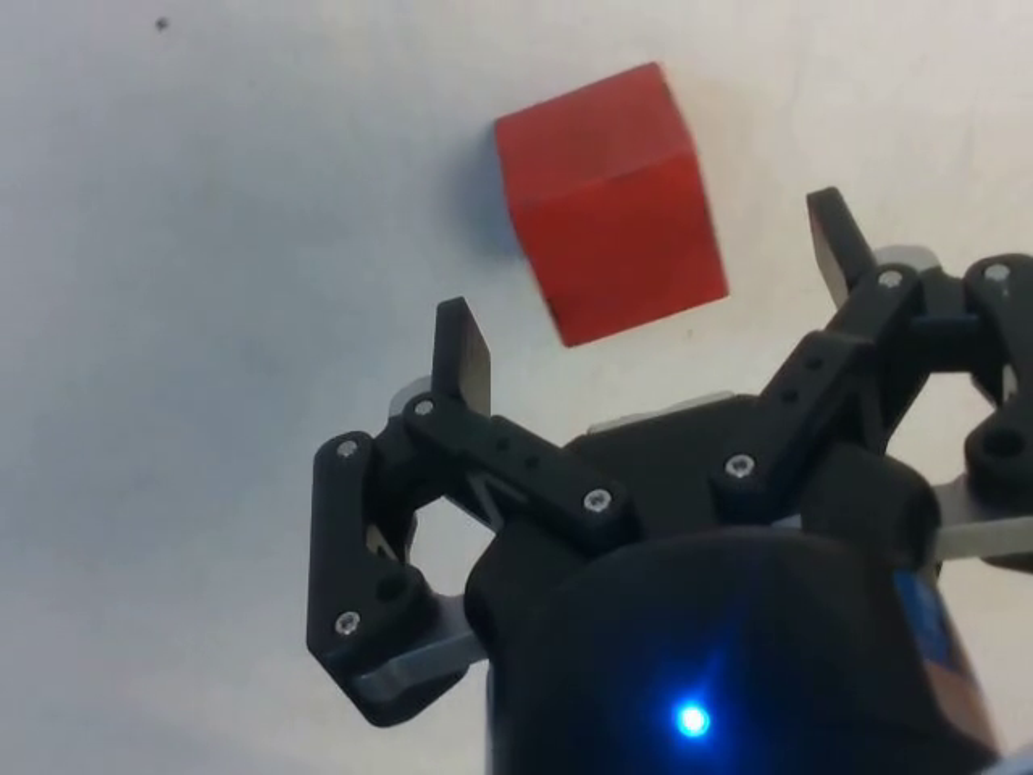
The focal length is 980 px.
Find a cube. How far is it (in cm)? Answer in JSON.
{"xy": [612, 201], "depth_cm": 24.6}
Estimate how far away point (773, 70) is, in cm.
28.3
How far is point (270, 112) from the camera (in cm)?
27.6
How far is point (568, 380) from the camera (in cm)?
35.3
